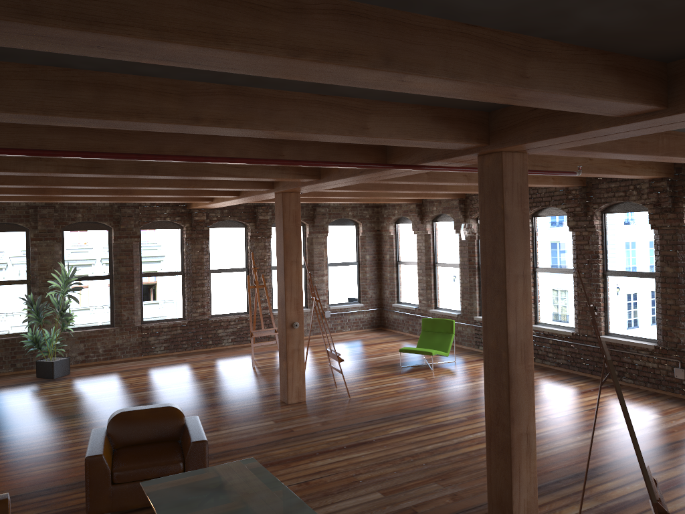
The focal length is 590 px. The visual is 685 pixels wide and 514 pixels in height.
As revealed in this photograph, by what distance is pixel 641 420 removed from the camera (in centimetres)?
746

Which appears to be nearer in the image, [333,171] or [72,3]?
[72,3]

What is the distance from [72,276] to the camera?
11.1 metres

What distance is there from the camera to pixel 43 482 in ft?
19.9

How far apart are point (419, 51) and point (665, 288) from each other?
25.0ft

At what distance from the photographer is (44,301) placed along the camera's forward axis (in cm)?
1139

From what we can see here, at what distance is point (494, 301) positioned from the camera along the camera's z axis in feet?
16.1

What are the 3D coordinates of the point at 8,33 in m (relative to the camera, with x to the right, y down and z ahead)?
(-1.08, -0.63, 1.91)

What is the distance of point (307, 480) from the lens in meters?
5.92

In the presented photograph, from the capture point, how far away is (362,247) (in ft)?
49.2

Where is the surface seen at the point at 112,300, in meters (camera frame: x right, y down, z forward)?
(-4.70, 1.46, 12.13)

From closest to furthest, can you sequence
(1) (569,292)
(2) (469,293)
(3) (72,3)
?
(3) (72,3), (1) (569,292), (2) (469,293)

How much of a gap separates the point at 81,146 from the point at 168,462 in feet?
9.60

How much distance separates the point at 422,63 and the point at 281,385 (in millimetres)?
7032

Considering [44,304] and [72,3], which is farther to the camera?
[44,304]

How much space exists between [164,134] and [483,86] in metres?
3.02

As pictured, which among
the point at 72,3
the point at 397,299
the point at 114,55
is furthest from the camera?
the point at 397,299

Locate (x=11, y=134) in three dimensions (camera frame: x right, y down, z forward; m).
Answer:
(-2.44, -0.70, 4.37)

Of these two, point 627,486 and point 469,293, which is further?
point 469,293

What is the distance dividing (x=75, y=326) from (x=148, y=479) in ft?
24.2

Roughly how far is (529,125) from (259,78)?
2.05 m

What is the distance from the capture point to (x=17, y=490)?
5875 millimetres

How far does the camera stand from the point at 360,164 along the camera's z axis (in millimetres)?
5076
